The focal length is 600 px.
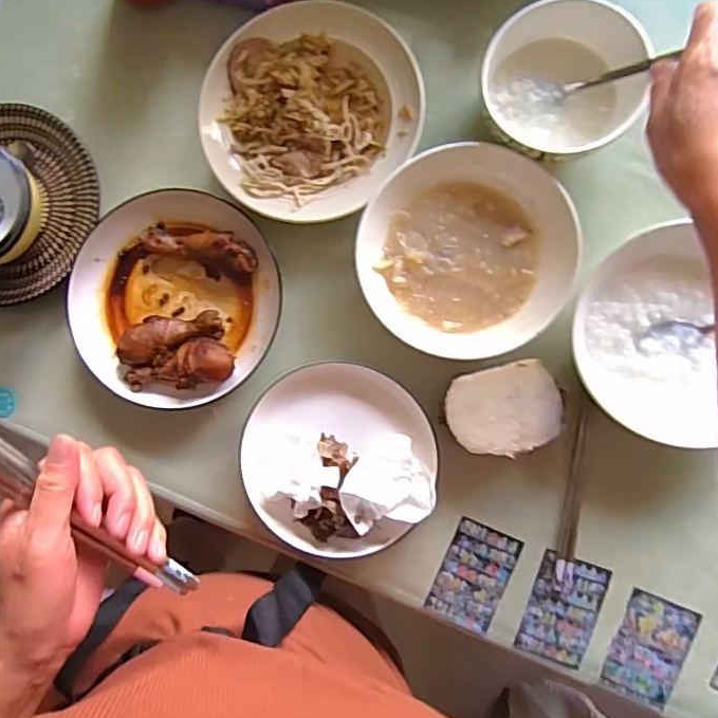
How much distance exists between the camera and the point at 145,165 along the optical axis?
22.58 inches

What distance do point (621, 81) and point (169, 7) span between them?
436 mm

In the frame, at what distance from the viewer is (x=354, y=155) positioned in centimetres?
56.7

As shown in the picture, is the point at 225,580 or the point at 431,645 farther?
the point at 431,645

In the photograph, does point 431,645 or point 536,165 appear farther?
point 431,645

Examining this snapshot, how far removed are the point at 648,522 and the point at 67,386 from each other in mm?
558

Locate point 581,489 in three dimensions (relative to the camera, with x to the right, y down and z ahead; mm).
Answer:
(192, 116, 565)

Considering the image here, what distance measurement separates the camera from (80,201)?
57.1 centimetres

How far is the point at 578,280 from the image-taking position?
52.4 cm

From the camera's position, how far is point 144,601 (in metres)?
0.459

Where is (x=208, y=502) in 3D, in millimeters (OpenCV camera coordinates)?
(-147, 140, 562)

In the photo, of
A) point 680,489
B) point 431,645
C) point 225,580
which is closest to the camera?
point 225,580

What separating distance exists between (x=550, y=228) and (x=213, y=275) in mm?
303

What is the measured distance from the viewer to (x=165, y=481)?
56.5 centimetres

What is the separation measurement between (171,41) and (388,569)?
57.1 cm

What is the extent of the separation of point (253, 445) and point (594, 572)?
1.067ft

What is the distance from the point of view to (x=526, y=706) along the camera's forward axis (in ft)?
3.753

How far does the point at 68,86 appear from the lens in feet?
1.937

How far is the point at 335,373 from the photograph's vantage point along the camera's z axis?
1.804 ft

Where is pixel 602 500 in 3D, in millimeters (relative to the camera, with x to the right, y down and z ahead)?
(210, 126, 566)

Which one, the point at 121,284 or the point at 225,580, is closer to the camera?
the point at 225,580

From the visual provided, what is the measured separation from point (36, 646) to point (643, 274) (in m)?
0.541

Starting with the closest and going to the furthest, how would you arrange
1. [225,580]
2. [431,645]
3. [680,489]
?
[225,580] → [680,489] → [431,645]
